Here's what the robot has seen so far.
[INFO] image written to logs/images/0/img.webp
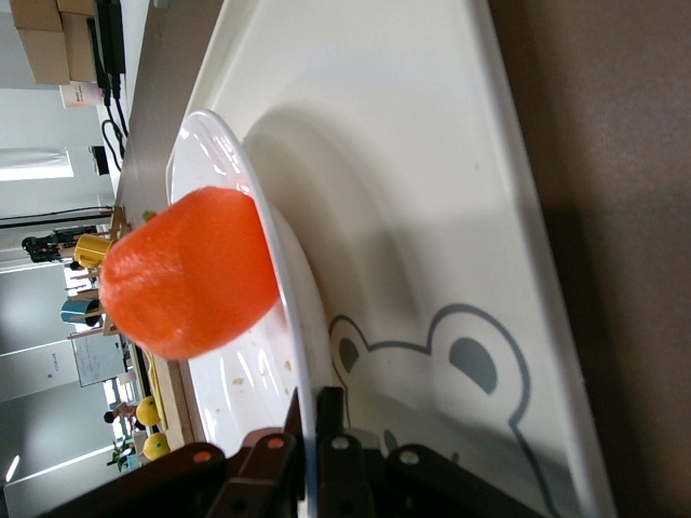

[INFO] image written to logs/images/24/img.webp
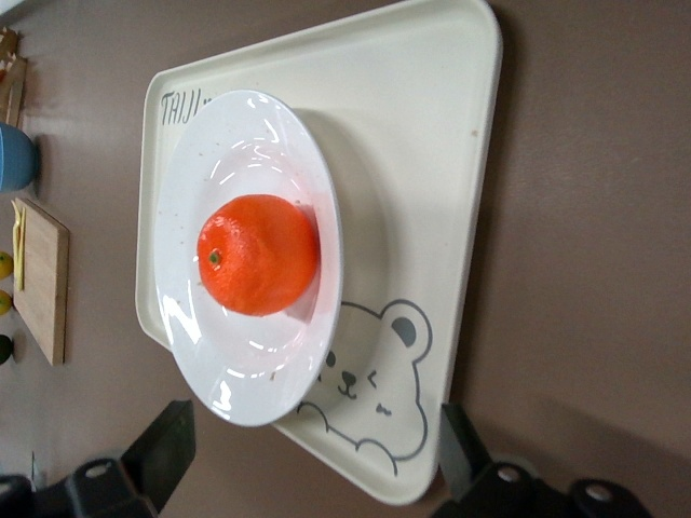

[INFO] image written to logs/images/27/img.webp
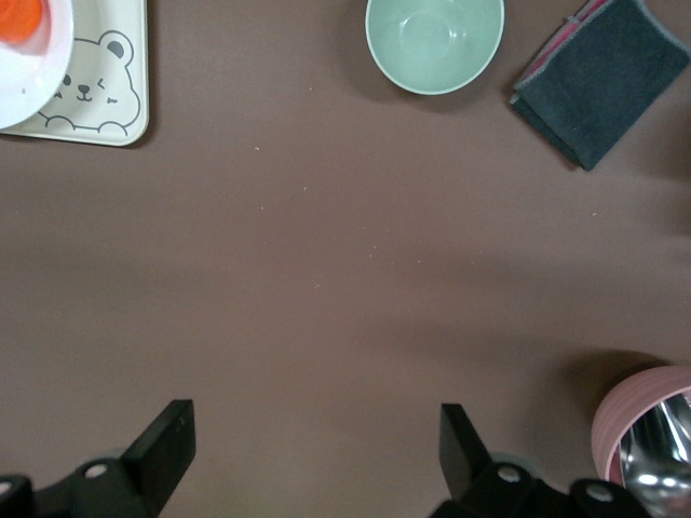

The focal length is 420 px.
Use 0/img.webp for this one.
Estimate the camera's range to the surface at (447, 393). Its depth is about 4.9 in.
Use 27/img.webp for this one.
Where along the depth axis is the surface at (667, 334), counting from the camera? Estimated at 19.2 in.
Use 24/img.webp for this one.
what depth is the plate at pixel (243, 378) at Close to 11.6 in.
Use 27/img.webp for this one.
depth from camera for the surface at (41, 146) That's 17.8 in.
